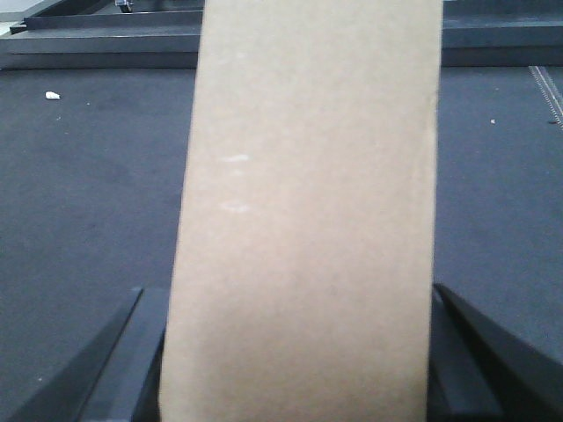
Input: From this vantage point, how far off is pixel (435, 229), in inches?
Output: 21.6 in
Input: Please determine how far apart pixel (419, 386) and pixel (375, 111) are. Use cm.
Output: 5.3 cm
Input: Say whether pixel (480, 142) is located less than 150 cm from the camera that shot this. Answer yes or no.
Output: Yes
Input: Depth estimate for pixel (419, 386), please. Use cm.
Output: 8.1 cm
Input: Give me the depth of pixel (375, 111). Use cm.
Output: 8.5 cm
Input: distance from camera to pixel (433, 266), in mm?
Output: 508 mm
